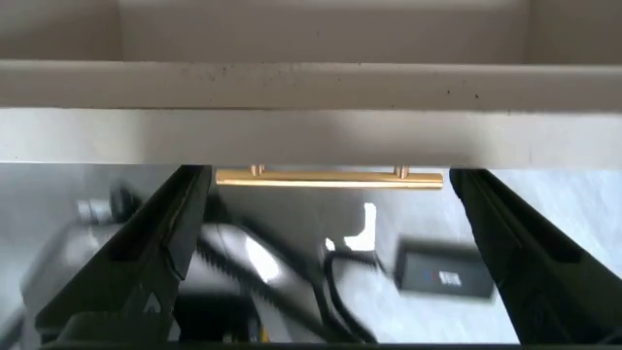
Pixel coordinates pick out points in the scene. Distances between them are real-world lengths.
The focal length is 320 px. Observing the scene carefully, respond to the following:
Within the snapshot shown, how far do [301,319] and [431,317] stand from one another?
42.9 centimetres

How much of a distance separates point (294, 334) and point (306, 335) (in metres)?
0.02

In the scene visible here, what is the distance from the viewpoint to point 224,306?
466 mm

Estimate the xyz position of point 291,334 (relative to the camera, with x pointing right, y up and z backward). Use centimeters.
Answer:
(-2.6, -24.5, -47.8)

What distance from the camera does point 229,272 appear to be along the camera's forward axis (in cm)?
44.5

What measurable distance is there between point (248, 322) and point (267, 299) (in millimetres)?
55

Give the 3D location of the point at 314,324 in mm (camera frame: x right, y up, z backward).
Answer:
(9, -224, -467)

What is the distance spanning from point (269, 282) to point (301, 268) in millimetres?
52

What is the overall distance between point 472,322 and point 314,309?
49.3 cm

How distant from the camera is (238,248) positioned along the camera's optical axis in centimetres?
44.4

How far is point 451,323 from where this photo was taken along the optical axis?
0.75 m

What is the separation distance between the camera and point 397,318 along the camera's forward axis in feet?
2.41

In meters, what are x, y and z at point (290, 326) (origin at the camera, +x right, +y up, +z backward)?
(-0.027, -0.224, -0.462)

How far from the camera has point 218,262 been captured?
441mm

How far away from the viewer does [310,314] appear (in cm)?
46.6

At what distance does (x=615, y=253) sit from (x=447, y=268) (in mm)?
348

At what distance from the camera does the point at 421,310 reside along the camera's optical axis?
726mm

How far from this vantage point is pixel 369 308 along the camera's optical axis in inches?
28.30
